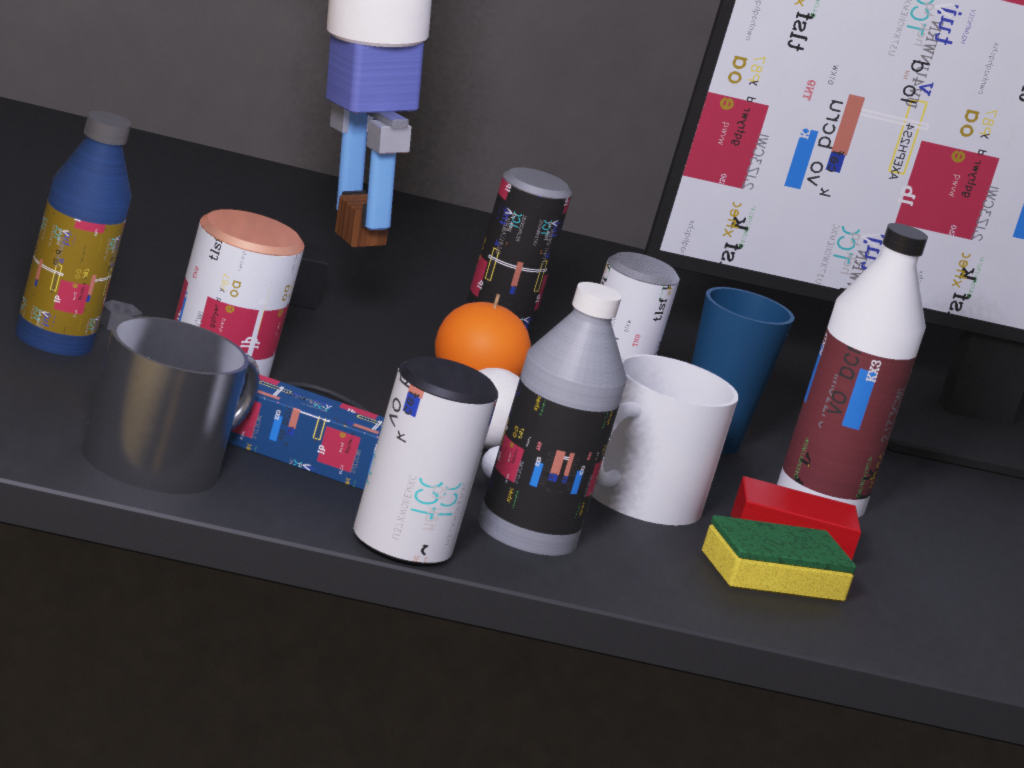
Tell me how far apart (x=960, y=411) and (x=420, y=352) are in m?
0.456

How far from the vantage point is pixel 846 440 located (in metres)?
2.891

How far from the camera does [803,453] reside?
2907 mm

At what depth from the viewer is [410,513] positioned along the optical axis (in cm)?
259.2

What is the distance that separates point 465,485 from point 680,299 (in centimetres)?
72.2

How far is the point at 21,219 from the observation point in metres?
3.029

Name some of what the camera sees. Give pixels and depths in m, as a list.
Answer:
- bottle (860, 376): 2.875 m
- cube (354, 222): 2.903 m

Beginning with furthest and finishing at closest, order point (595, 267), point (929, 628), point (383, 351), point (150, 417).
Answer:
point (595, 267), point (383, 351), point (929, 628), point (150, 417)

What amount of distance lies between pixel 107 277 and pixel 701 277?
72.1cm

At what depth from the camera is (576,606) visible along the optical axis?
2624 millimetres

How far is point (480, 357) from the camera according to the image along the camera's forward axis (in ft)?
9.549

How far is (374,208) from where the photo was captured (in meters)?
2.892

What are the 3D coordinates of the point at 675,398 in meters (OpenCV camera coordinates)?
(0.115, 0.010, 2.858)

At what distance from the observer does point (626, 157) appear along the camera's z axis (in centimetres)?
336.2

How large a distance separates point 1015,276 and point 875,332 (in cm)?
29.9

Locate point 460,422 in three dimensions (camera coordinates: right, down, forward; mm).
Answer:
(-33, 24, 2573)

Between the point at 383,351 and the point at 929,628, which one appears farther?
the point at 383,351

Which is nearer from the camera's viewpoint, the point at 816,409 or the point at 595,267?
the point at 816,409
